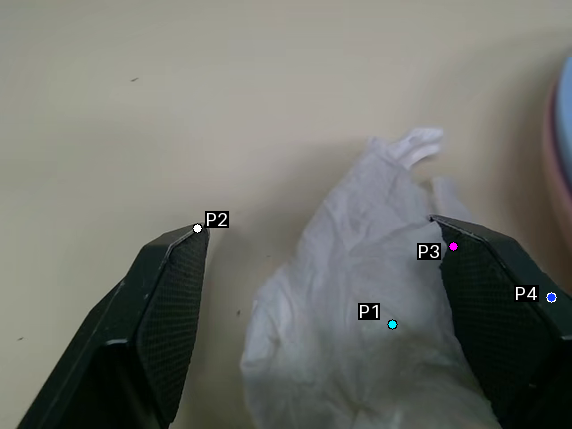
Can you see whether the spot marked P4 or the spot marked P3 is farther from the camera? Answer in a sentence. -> The spot marked P3 is the more distant one.
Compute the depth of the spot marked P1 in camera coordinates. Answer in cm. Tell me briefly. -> Around 7.4 centimetres.
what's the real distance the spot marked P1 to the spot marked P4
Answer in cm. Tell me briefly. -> Best guess: 2.9 centimetres.
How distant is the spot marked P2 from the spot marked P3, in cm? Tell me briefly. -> Straight line: 6.3 centimetres.
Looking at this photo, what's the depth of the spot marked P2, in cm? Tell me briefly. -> About 9.1 centimetres.
